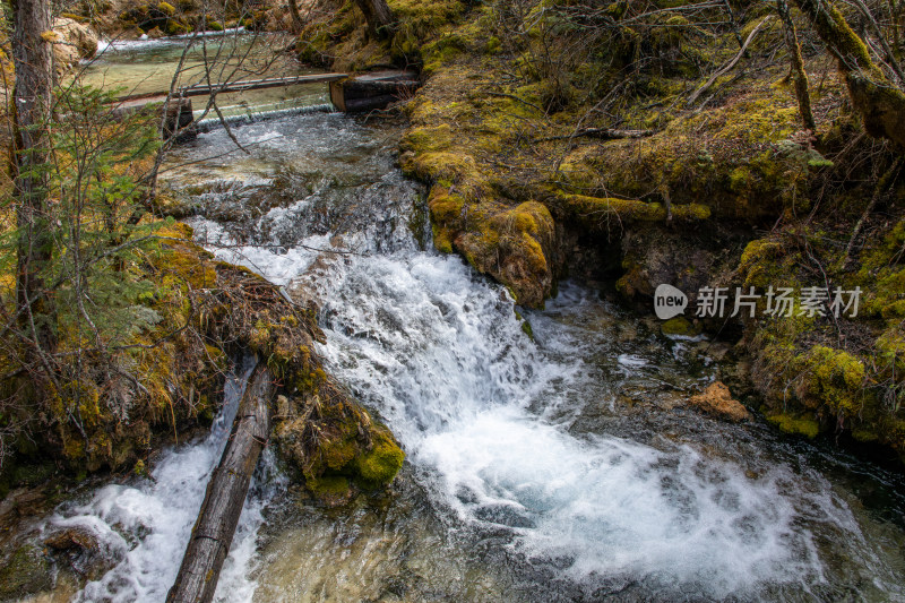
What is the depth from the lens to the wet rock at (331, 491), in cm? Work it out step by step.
Opposite edges: (309, 490), (354, 490)
Real size parallel to the image plane ≈ 37.3 cm
Size in pixels = 354 - 309 = 45 px
Focal length ≈ 510 px
Depth = focal length × real size / size in pixels = 510 × 37.3 / 45 = 422.7 cm
